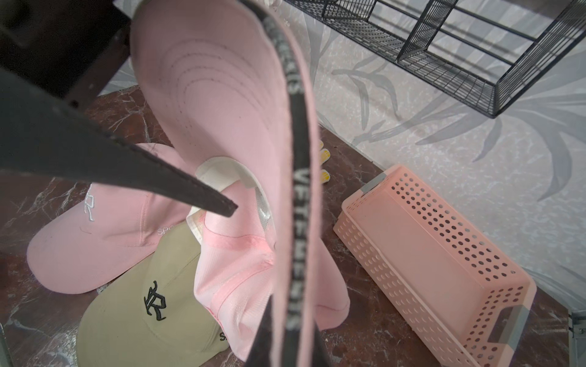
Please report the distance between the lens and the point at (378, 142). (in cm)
57.4 centimetres.
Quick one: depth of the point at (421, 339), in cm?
35.0 centimetres.
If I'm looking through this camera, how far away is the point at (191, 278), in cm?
26.3 centimetres.
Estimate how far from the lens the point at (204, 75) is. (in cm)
8.1 centimetres.
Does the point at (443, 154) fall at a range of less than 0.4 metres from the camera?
No.
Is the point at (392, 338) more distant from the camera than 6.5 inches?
Yes.
